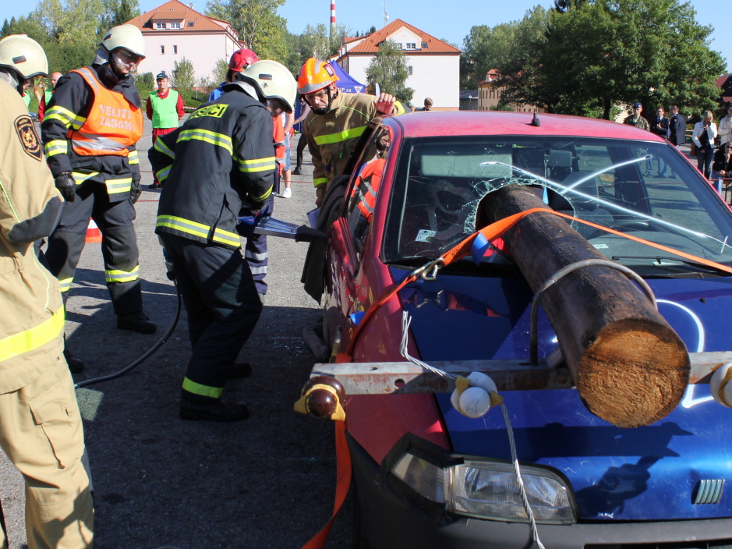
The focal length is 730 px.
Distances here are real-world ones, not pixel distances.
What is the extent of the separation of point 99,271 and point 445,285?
539 centimetres

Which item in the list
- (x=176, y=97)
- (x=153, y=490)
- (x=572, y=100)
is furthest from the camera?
(x=572, y=100)

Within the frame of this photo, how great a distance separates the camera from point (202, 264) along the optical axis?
145 inches

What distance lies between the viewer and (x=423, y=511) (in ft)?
6.33

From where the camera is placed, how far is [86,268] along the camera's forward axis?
721 centimetres

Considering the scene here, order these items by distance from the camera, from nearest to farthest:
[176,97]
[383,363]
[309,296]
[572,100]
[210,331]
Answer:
[383,363] → [210,331] → [309,296] → [176,97] → [572,100]

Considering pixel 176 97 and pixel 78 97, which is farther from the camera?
pixel 176 97

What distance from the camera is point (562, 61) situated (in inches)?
2363

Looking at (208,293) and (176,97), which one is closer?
(208,293)

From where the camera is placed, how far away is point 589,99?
186ft

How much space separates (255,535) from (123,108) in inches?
130

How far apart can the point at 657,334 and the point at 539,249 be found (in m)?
0.63

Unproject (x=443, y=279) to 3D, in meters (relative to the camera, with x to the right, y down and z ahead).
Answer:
(0.27, 0.02, 2.60)

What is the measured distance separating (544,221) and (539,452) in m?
0.80

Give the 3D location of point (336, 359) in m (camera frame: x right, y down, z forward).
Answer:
(-0.12, 0.34, 2.95)

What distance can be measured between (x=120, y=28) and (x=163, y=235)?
197cm

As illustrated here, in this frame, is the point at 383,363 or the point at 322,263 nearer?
the point at 383,363

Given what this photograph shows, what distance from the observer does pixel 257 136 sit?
12.0 feet

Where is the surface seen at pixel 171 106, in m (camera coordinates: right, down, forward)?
(-3.39, -2.93, 12.64)

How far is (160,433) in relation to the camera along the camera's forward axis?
3726mm

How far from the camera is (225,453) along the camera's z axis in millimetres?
3529

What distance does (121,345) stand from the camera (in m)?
5.05

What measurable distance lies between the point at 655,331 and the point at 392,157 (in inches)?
71.3
